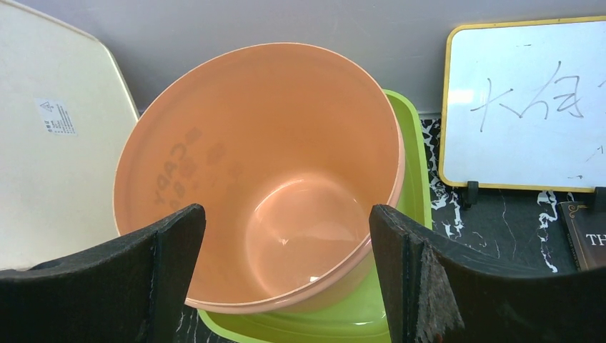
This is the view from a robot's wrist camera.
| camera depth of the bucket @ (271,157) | 43.8 centimetres. |
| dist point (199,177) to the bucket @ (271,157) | 11.3 centimetres. |
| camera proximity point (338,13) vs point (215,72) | Point (215,72). |
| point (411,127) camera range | 43.3 centimetres. |
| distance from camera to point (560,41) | 37.6 centimetres. |
